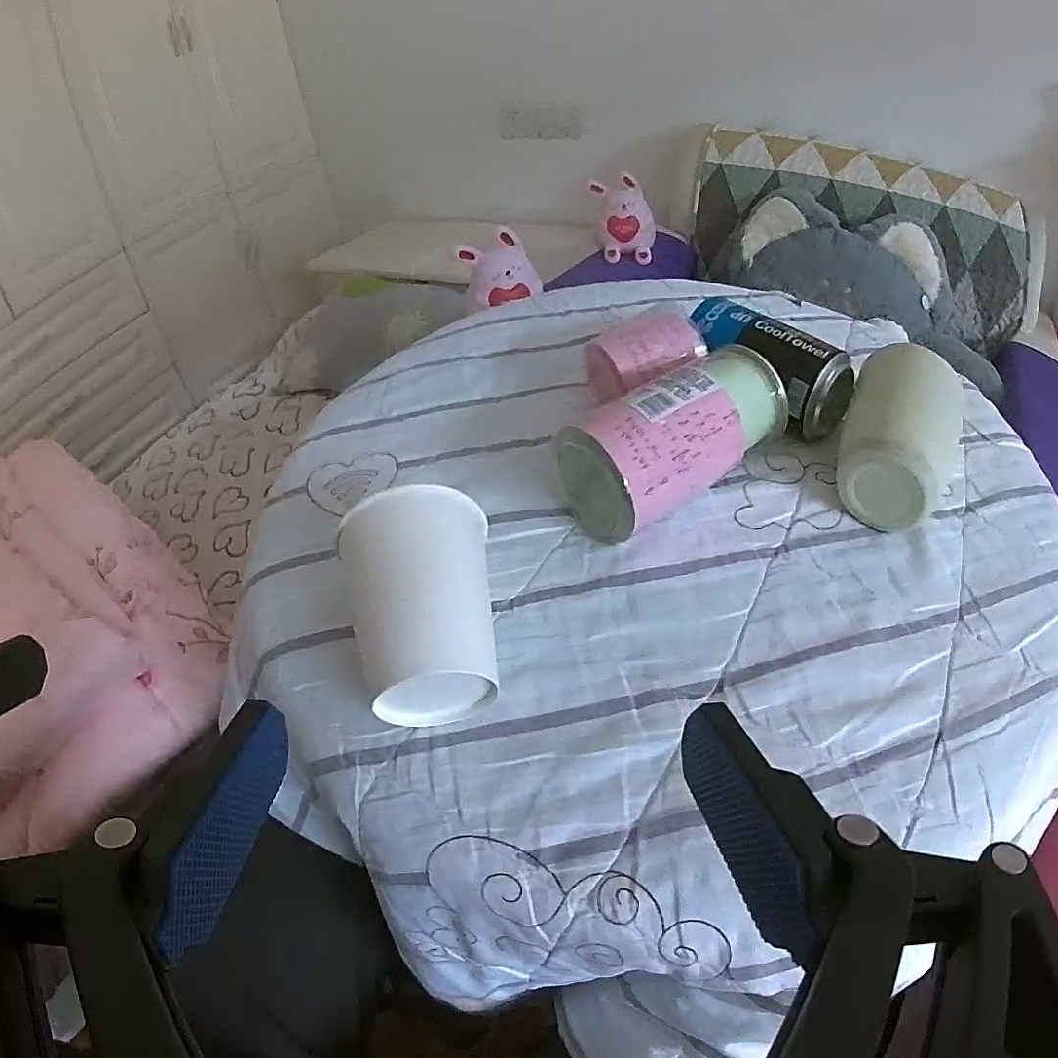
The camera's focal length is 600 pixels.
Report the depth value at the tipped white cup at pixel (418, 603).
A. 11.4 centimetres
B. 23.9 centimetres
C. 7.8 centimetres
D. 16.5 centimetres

B

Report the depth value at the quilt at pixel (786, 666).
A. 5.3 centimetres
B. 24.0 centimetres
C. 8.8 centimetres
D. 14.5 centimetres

B

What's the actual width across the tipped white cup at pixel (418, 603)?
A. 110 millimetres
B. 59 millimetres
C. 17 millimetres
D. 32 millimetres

B

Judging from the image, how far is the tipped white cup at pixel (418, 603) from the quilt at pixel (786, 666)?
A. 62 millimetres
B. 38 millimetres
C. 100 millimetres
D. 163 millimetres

D

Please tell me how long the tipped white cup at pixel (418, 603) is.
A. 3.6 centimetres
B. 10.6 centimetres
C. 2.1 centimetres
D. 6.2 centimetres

B

